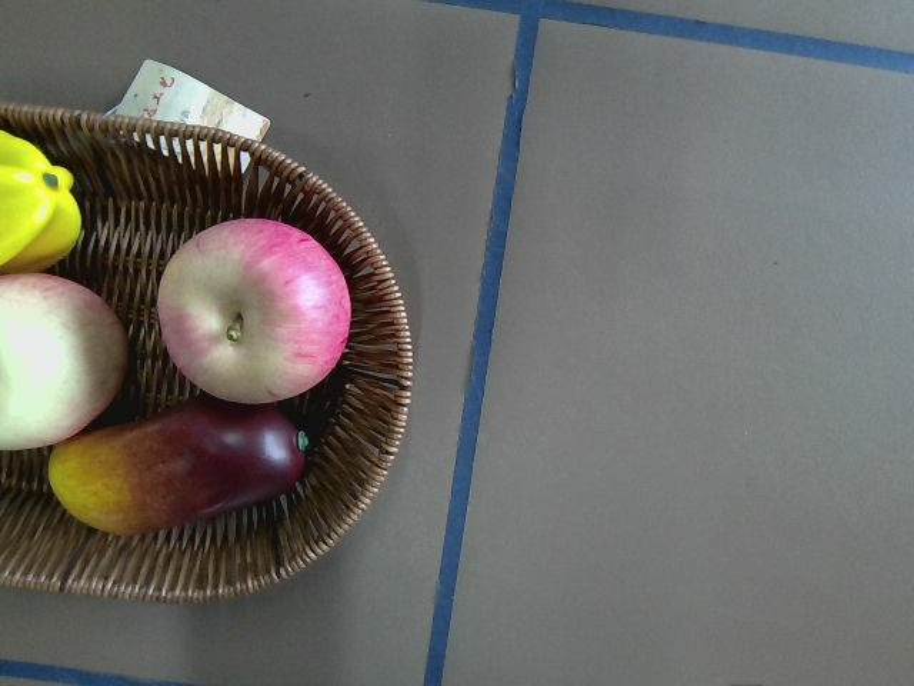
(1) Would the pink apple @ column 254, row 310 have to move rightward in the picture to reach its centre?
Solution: yes
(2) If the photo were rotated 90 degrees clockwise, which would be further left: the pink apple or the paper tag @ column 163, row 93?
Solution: the pink apple
